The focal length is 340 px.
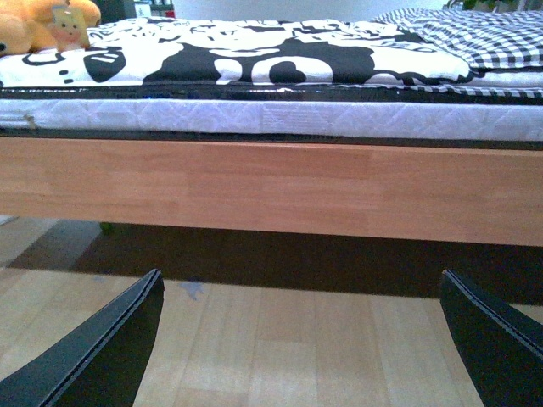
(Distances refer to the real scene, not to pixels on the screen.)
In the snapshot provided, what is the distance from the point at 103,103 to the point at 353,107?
1.302ft

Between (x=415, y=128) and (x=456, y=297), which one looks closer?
(x=456, y=297)

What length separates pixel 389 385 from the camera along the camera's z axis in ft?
2.031

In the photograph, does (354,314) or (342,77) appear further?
(354,314)

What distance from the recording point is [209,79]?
0.551 meters

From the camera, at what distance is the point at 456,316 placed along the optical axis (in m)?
0.092

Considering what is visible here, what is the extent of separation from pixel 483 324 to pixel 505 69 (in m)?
0.603

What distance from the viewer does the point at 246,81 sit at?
542 millimetres

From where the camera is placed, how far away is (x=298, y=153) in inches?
20.57

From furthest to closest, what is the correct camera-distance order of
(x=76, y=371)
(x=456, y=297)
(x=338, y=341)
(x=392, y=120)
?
(x=338, y=341), (x=392, y=120), (x=456, y=297), (x=76, y=371)

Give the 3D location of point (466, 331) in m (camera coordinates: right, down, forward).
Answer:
(0.051, 0.033, 0.088)

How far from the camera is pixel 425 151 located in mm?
505

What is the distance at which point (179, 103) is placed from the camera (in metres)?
0.532

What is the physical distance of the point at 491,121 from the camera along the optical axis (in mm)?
496

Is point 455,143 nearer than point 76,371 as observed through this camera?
No

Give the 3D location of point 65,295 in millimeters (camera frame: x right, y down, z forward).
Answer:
(-506, 217, 822)

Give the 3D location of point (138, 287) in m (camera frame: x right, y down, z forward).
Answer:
(-0.035, 0.021, 0.089)

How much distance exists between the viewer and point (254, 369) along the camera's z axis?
65.6 cm

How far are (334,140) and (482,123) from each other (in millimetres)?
218

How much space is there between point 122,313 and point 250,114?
477 mm

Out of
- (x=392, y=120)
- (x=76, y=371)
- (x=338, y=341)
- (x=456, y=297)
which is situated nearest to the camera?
(x=76, y=371)

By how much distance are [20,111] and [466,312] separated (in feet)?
2.294

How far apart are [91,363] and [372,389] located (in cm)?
66.4
